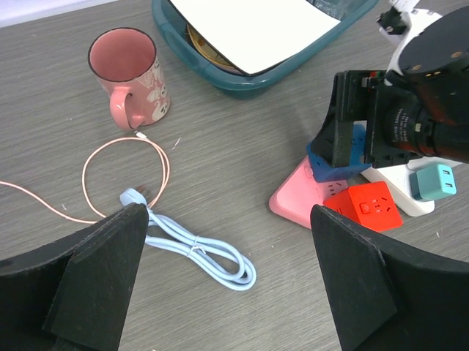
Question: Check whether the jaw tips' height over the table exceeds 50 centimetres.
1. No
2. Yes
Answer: 1.

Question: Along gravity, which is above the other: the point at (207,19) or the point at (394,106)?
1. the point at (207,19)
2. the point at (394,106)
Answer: 2.

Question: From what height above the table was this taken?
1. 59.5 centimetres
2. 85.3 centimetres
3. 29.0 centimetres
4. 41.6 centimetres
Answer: 4.

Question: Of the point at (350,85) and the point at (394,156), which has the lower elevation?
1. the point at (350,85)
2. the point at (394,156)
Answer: 2.

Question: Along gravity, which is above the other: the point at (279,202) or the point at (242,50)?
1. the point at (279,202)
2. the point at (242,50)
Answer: 2.

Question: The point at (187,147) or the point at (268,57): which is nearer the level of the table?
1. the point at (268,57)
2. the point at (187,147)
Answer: 2.

